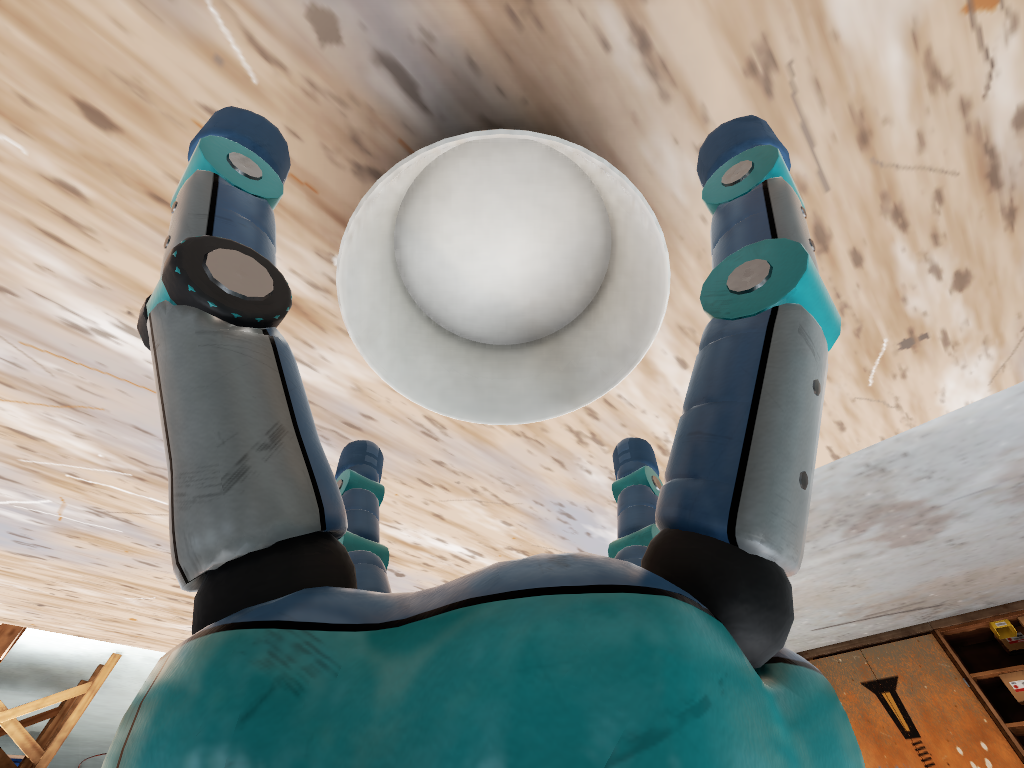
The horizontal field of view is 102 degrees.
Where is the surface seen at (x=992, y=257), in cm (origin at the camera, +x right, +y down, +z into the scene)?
(22.9, -6.0, 19.8)

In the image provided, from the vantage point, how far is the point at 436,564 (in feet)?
1.298

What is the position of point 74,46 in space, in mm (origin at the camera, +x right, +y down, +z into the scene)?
(-145, -112, 138)

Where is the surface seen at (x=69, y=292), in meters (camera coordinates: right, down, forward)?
(-0.210, -0.043, 0.197)

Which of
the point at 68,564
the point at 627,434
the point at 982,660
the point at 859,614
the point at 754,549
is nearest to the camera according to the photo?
the point at 754,549

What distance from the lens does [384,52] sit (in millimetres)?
141

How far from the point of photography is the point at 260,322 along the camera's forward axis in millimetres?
57

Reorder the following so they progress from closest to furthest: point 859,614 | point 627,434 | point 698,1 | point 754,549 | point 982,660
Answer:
point 754,549, point 698,1, point 627,434, point 859,614, point 982,660

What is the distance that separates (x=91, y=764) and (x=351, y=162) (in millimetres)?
10998

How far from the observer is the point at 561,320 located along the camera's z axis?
8.39 inches

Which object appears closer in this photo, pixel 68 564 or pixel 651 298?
pixel 651 298

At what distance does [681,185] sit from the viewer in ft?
0.566

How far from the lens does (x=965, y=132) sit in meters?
0.162

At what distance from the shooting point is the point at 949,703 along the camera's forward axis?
113.06 inches

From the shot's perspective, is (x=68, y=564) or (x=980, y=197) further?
(x=68, y=564)

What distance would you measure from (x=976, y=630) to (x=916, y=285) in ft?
15.426

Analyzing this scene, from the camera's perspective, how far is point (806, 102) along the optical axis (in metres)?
0.154

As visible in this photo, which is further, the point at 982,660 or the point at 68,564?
the point at 982,660

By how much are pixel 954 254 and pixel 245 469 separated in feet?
0.955

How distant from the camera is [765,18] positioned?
13.8 cm

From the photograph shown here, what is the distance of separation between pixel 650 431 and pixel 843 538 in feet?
8.748

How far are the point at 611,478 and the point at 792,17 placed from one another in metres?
0.259

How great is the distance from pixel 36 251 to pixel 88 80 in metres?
0.088
